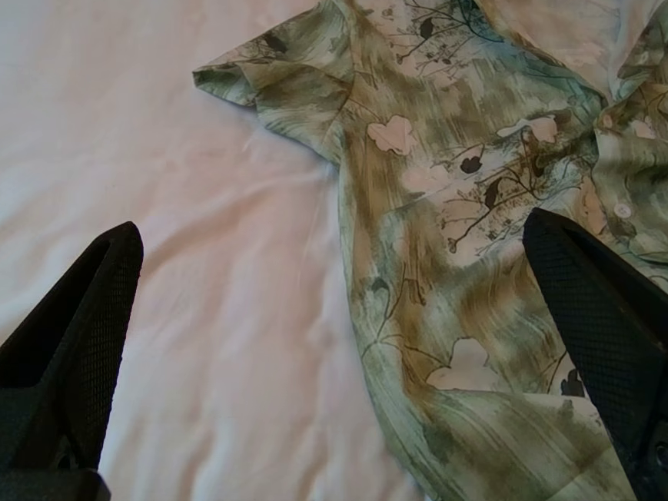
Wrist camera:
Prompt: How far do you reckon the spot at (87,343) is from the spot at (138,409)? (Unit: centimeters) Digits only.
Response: 22.5

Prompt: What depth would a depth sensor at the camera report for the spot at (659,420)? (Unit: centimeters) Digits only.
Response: 8.5

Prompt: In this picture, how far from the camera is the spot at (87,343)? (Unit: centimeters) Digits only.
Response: 8.5

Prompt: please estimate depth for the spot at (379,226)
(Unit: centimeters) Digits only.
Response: 35.6

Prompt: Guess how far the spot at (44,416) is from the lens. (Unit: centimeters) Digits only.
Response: 7.0

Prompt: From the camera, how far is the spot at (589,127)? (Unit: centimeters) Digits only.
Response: 43.3

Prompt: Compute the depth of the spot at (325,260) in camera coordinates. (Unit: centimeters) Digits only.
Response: 34.6

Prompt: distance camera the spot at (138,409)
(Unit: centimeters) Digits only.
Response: 28.4

